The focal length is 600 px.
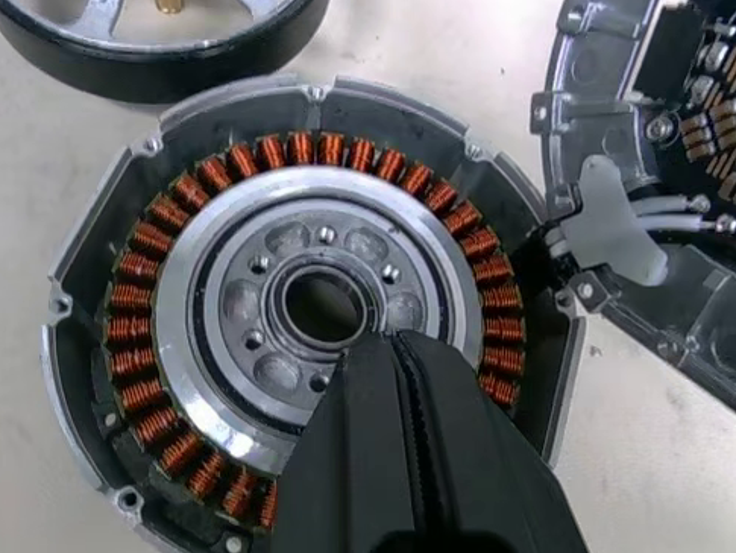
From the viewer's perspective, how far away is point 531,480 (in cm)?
6.4

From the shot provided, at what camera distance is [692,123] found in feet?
0.326

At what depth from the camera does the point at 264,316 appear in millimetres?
107

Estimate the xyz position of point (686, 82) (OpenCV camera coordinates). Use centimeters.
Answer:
(5.1, -3.1, 10.0)

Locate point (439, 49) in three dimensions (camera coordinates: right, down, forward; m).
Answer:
(0.018, -0.060, 0.159)

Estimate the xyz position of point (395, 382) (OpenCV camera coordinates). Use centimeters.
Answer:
(0.3, 1.3, 7.5)

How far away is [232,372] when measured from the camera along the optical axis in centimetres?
10.3

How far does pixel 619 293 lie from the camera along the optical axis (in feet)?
0.335

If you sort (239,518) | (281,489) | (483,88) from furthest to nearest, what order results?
1. (483,88)
2. (239,518)
3. (281,489)

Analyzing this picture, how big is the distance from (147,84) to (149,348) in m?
0.058

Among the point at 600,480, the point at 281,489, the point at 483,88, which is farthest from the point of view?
the point at 483,88

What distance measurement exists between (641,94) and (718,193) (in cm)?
2.1

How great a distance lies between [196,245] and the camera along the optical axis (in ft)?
0.352

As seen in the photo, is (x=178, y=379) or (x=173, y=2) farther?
(x=173, y=2)

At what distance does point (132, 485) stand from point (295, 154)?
0.067 metres

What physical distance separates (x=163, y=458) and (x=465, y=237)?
6.9 centimetres

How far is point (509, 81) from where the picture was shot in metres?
0.159

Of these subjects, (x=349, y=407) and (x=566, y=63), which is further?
(x=566, y=63)

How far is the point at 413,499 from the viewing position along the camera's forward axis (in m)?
0.063

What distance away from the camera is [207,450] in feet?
0.326

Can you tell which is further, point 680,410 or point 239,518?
point 680,410

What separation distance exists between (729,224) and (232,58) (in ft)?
0.313

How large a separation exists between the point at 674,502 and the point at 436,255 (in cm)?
7.6
